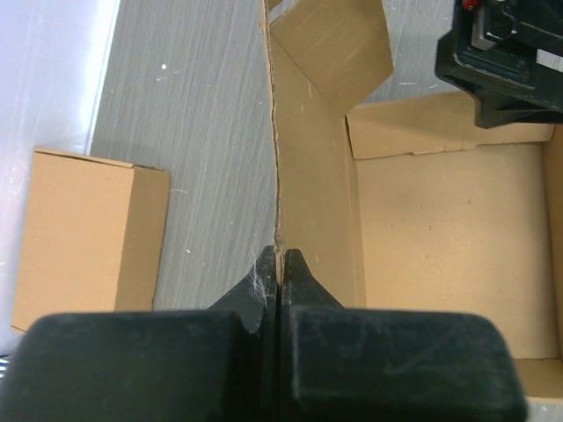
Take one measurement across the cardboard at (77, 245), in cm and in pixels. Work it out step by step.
Actual span ≈ 19.5 cm
Endpoints: (23, 238), (158, 257)
Apparent span = √((158 − 23)² + (257 − 238)²) = 136 px
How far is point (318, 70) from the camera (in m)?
0.219
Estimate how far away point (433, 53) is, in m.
0.365
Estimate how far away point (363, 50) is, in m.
0.217
